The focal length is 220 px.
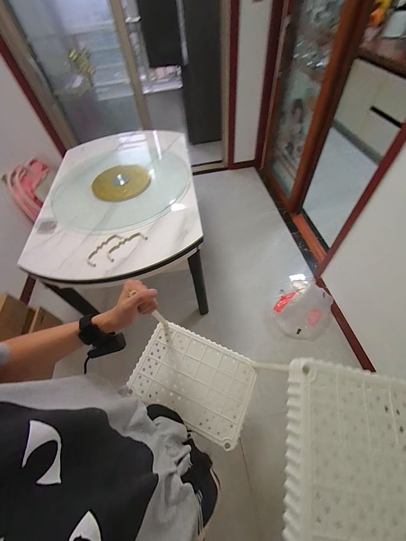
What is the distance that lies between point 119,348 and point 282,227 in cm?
194.1

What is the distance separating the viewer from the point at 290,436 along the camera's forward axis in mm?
304

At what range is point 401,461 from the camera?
0.952 feet

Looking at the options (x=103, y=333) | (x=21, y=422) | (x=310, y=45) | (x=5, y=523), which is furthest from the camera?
(x=310, y=45)

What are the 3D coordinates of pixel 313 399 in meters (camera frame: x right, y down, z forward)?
(0.150, 0.175, 0.304)

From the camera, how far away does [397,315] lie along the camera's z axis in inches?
48.21

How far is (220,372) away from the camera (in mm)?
537

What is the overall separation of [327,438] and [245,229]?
209.8 centimetres

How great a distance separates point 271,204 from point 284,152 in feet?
1.804

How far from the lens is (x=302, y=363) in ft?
1.080

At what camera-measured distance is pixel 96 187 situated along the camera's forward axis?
128.1 cm

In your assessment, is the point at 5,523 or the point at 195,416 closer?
the point at 5,523

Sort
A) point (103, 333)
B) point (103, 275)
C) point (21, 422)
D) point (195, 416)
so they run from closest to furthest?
point (21, 422)
point (103, 333)
point (195, 416)
point (103, 275)

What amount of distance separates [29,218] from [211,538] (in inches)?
90.58

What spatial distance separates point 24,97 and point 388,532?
117.32 inches

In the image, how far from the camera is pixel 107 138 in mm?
1842

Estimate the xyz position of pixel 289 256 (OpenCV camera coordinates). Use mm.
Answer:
(724, -115, 1885)

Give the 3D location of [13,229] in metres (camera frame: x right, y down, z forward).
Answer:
(-1.419, -0.309, 1.683)

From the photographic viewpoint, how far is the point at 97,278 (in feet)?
3.073

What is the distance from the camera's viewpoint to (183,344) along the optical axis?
1.864 ft

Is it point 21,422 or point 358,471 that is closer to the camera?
point 21,422

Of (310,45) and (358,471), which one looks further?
(310,45)

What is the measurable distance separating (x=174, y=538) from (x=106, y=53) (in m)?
2.903
